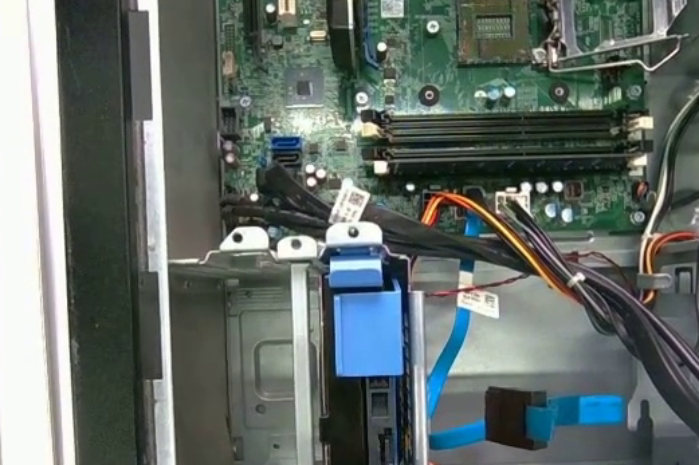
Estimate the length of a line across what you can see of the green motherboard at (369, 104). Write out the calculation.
Actual span ~ 24.6 cm
Opposite edges: (220, 104), (646, 104)
Span in pixels = 646 - 220 = 426 px
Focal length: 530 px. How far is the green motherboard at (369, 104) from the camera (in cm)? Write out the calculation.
Depth = focal length * actual span / span in pixels = 530 * 24.6 / 426 = 30.6 cm
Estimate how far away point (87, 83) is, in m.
0.149
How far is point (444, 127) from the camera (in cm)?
30.1
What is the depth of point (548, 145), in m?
0.302
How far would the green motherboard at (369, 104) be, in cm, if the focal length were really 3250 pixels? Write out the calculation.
Depth = focal length * actual span / span in pixels = 3250 * 24.6 / 426 = 187.7 cm
